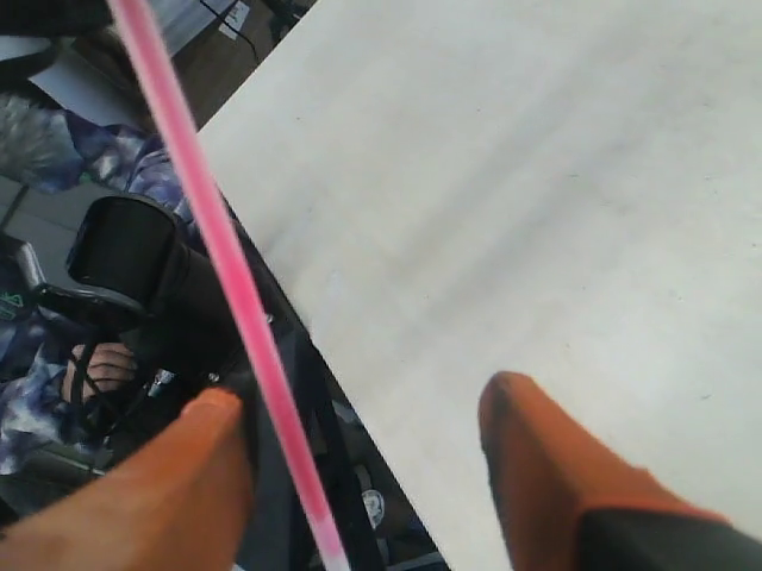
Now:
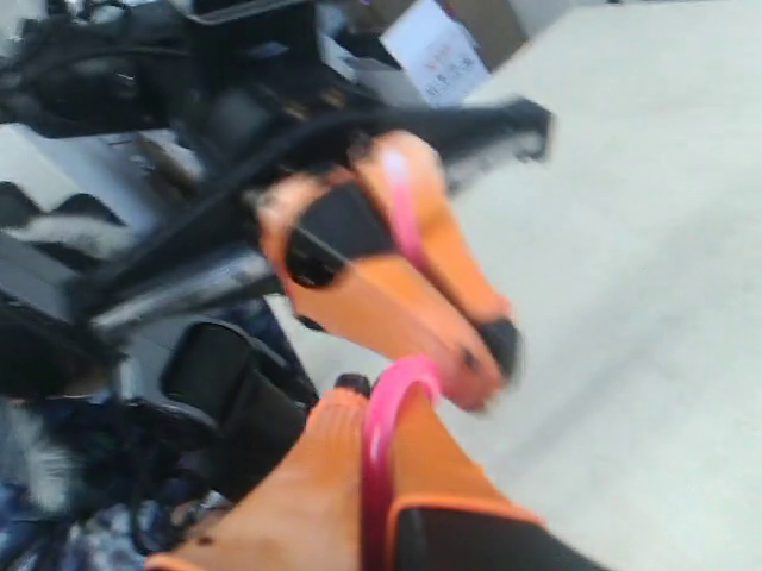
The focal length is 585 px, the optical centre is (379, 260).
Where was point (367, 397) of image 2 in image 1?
on the gripper
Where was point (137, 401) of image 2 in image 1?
[45, 288]
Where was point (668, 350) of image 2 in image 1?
[615, 184]
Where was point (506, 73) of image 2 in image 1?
out of view
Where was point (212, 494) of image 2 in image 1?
[161, 371]
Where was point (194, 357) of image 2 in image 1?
[104, 237]
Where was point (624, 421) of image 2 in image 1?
[565, 264]
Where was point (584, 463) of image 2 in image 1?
[523, 310]
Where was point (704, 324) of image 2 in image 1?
[654, 152]
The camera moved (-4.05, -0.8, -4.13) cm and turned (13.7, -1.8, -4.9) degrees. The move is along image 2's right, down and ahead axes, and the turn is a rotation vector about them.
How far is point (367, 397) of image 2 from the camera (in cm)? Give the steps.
In image 1: it moves with the camera, so can't triangulate
Estimated depth ~ 10.2 cm
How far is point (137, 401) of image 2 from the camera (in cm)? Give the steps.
In image 1: (45, 288)
Lens distortion: small
Corrected for the turn = (45, 288) rotated by (-13.7, 1.8, 4.9) degrees = (51, 402)
Shift in x = 51 - 137 = -86 px
Pixels from centre = 51 - 379 = -328 px
Depth = (focal length * move right - pixels from centre * move ahead) / shift = (585 * (-4.05) - (-328) * (-4.13)) / (-86) = (-2369.25 - 1354.64) / (-86) = -3723.89 / (-86) = 43.3 cm
